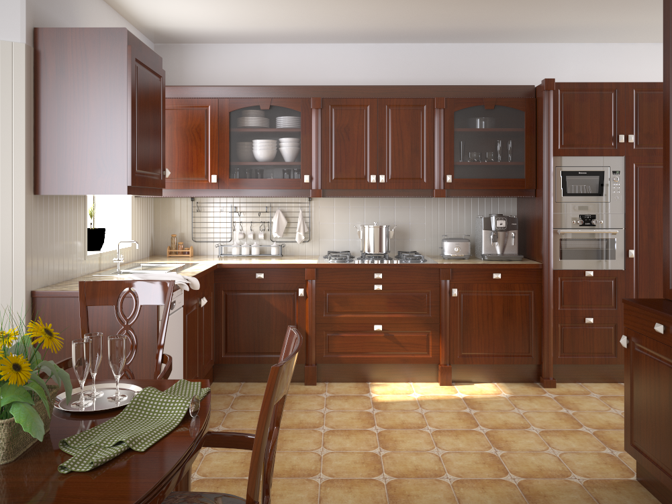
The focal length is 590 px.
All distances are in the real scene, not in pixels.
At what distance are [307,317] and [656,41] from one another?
3342mm

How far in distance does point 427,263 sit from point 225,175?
150 centimetres

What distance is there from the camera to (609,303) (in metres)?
4.02

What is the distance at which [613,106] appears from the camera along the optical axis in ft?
12.9

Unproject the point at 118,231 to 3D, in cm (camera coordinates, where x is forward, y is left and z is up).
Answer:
(405, 149, 14)

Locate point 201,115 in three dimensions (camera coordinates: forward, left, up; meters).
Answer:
(4.04, 0.93, 0.95)

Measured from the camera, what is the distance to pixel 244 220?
4.56m

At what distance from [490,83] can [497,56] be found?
214 millimetres

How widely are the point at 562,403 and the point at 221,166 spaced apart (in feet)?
8.73

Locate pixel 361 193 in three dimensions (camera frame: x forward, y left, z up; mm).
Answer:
(4101, -177, 406)

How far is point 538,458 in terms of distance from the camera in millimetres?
2917

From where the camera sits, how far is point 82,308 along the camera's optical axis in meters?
2.12

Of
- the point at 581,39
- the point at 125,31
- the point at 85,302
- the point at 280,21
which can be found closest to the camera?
the point at 85,302

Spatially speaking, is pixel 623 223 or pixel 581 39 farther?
pixel 581 39

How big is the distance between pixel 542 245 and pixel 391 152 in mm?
1194

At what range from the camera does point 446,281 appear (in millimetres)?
3990

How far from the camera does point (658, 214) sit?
3.97 meters

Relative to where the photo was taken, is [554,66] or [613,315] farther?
[554,66]

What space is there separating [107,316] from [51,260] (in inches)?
18.3

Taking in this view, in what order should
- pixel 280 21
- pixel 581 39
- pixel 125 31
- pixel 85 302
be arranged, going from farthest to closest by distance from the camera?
pixel 581 39
pixel 280 21
pixel 125 31
pixel 85 302

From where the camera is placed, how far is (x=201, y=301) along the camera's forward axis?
3.59 m

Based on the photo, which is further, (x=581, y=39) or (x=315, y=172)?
(x=581, y=39)

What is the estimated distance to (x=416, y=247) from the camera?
15.0 ft
